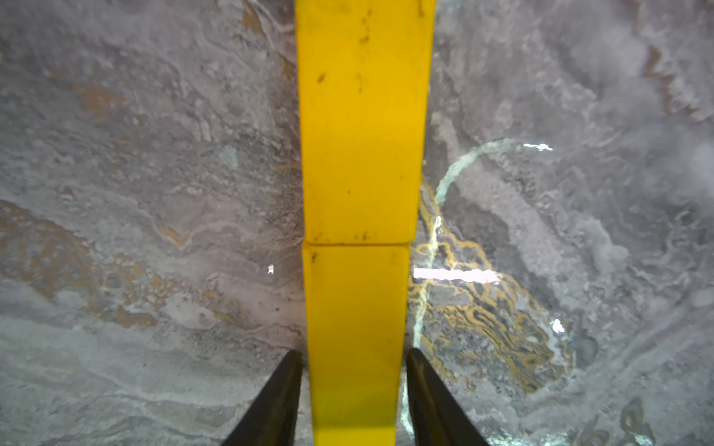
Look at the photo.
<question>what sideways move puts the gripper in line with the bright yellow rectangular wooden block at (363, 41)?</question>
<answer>0.002 m right</answer>
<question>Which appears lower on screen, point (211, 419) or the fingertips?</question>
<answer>point (211, 419)</answer>
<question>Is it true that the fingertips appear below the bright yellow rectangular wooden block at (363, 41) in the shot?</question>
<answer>yes</answer>
